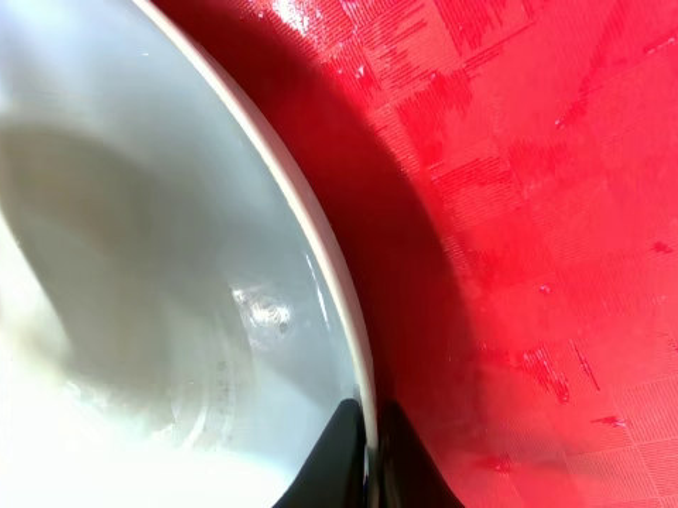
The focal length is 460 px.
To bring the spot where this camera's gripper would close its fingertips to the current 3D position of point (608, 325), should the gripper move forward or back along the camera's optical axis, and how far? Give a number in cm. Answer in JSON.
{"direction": "back", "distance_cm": 2.1}

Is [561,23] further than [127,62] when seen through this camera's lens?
No

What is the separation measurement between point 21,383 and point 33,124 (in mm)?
77

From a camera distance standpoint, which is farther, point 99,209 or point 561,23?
point 99,209

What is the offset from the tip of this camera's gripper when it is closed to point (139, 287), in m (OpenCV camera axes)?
(-0.051, -0.027, 0.012)

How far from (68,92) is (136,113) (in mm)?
16

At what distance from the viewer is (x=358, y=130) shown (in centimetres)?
7.9

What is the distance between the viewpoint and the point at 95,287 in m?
0.112

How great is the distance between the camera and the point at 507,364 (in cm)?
8.3

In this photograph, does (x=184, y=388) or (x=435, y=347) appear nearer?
(x=435, y=347)

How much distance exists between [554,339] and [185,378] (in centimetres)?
8.2

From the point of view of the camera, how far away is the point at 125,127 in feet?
0.303

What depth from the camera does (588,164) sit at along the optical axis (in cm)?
6.7

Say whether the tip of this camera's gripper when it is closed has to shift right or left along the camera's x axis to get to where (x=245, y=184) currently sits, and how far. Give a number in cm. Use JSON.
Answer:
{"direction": "left", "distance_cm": 2.4}

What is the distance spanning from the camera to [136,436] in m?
0.124

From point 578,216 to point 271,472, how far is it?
0.290ft

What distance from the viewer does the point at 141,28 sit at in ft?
0.276

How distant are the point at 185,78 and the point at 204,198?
0.022 meters

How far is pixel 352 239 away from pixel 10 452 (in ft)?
0.437

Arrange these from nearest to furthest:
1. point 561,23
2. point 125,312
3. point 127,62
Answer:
point 561,23 < point 127,62 < point 125,312

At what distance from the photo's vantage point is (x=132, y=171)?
0.096 m

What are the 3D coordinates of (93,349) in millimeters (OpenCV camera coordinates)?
(-61, 24, 119)

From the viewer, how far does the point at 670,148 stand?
0.062m

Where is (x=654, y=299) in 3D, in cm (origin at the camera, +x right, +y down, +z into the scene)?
(5.1, 0.7, 7.0)

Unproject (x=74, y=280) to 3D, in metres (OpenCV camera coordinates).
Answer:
(-0.063, 0.006, 0.114)

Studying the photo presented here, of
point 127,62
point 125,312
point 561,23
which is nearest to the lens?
point 561,23

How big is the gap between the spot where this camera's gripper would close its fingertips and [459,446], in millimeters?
20
